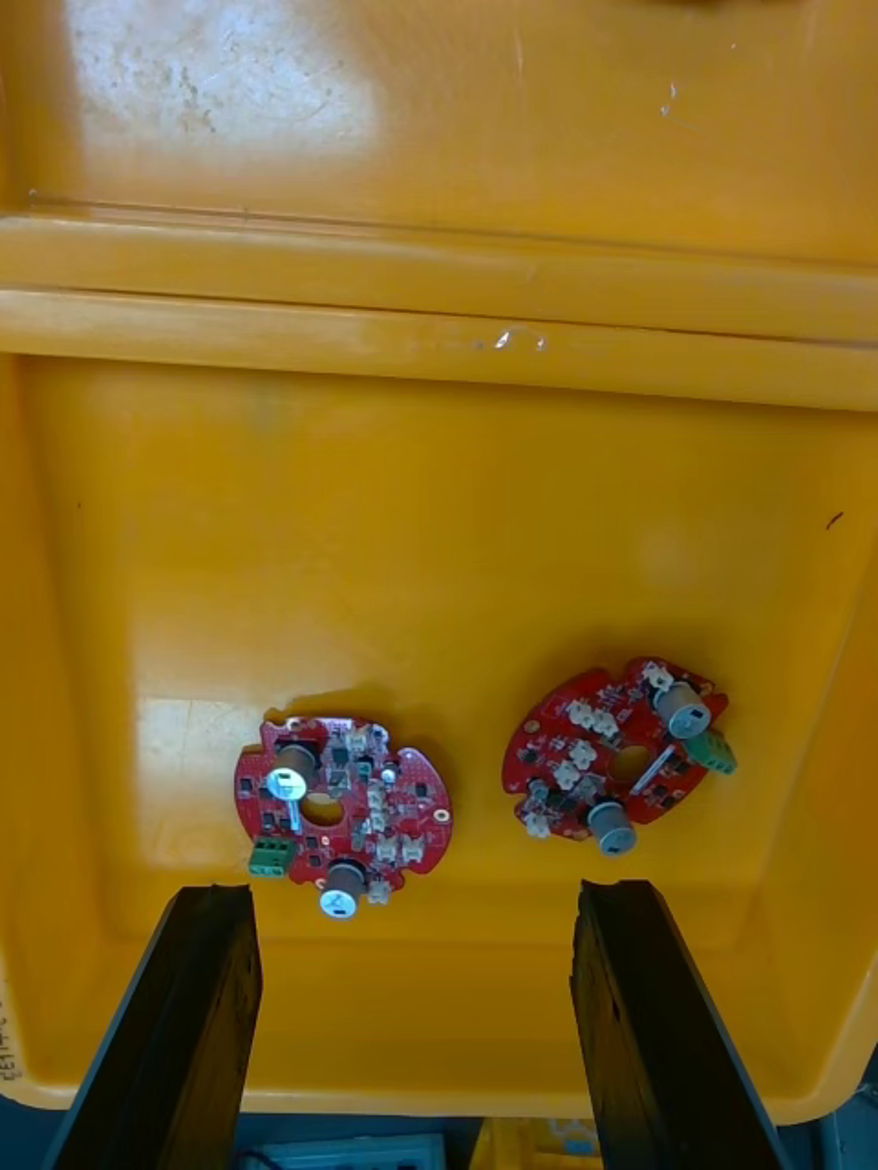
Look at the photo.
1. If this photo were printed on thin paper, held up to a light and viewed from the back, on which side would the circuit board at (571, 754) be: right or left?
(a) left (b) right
(a)
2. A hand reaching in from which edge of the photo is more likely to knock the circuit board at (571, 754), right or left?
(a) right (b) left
(a)
